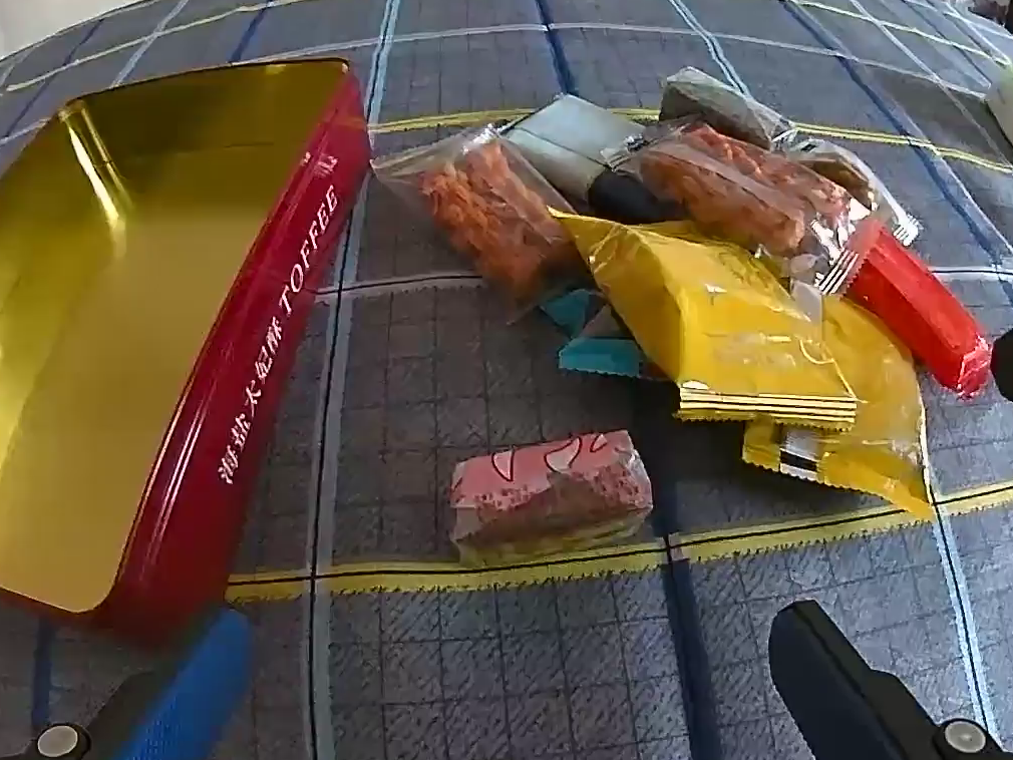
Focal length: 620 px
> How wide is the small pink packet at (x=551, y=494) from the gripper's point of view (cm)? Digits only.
2.7
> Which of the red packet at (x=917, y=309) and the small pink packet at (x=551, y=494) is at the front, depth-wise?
small pink packet
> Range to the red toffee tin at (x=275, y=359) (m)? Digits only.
0.189
